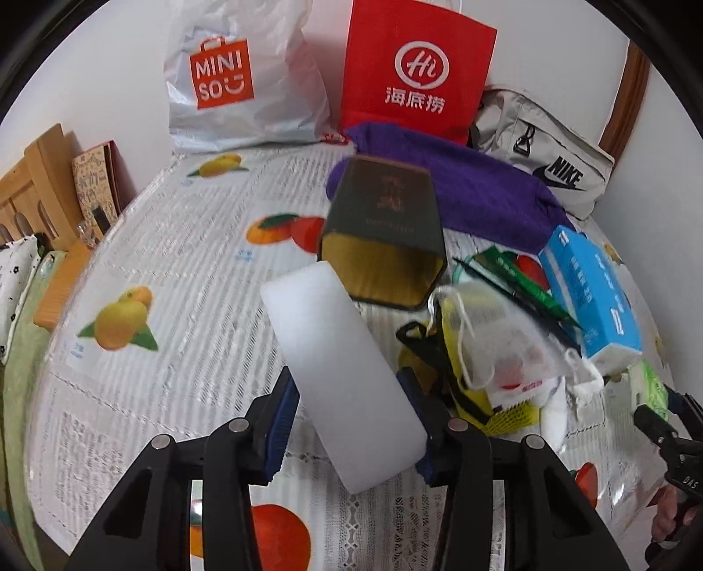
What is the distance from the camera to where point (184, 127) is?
282mm

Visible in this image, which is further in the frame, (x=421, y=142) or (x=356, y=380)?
(x=421, y=142)

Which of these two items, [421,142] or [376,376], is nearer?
[376,376]

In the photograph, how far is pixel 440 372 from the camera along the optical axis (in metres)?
0.150

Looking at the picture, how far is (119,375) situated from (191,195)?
8.56 inches

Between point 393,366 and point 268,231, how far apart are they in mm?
160

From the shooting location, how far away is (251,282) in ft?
0.653

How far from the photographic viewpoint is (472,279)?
18.1 centimetres

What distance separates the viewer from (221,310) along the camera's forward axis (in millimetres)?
182

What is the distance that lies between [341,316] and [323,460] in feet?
0.301

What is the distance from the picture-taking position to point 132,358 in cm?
14.7

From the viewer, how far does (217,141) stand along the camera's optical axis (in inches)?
12.18

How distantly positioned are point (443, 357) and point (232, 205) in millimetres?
246

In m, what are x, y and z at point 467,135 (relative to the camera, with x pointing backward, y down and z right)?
(-0.372, -0.300, 0.212)

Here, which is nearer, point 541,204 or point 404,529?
point 404,529

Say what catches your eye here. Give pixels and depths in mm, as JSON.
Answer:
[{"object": "bed", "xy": [185, 246], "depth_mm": 213}]

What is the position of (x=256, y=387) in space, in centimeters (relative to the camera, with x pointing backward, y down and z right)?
(-15.3, 5.0, -5.5)

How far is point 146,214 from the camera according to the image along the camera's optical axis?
9.32 inches
